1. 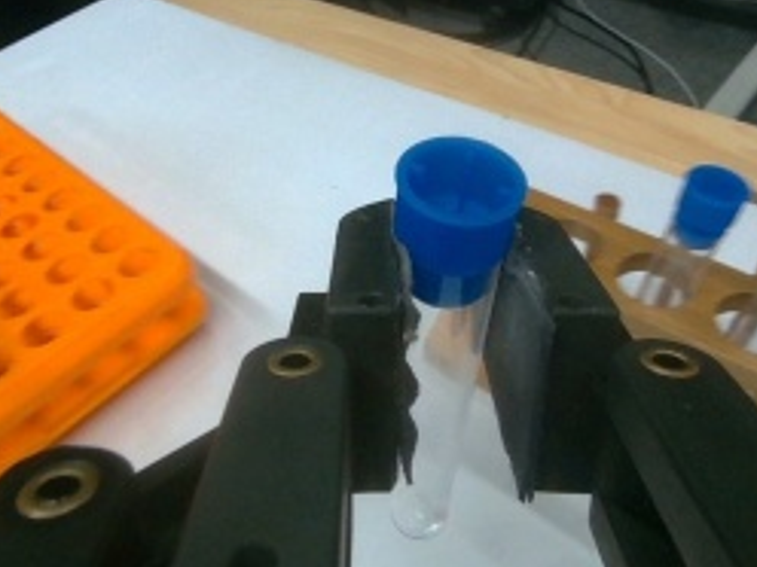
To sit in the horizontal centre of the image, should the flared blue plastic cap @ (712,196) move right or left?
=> left
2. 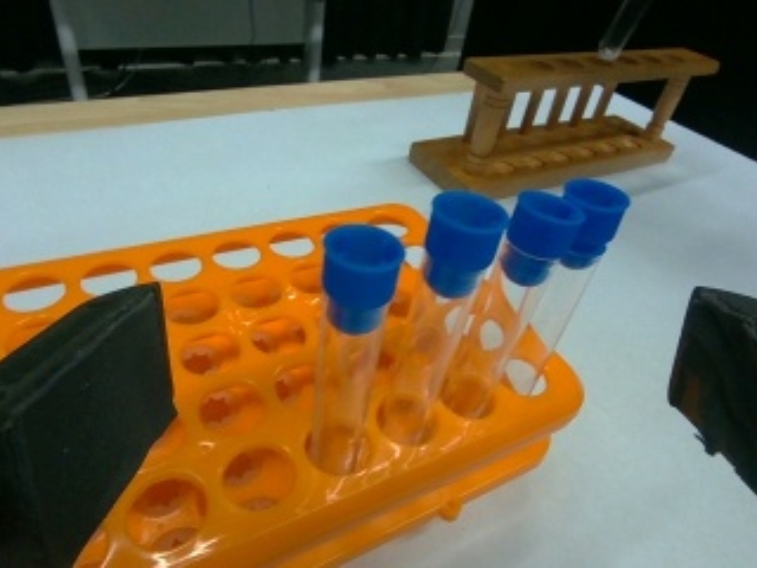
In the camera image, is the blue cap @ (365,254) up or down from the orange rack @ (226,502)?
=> up
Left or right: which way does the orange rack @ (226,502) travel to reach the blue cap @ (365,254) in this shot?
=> right
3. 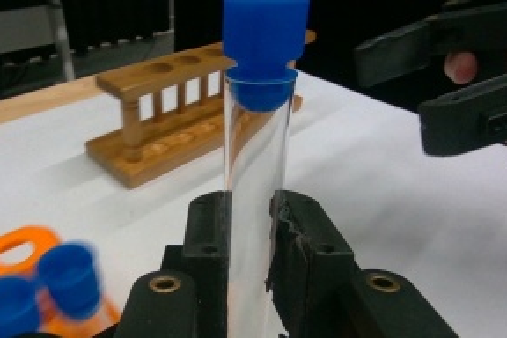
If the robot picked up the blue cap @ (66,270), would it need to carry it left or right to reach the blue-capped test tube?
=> right
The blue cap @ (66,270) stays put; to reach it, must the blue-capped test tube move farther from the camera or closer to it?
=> farther
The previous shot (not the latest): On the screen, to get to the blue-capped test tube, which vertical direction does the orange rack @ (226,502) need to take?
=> up
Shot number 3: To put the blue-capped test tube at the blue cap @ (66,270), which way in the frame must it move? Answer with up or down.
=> down
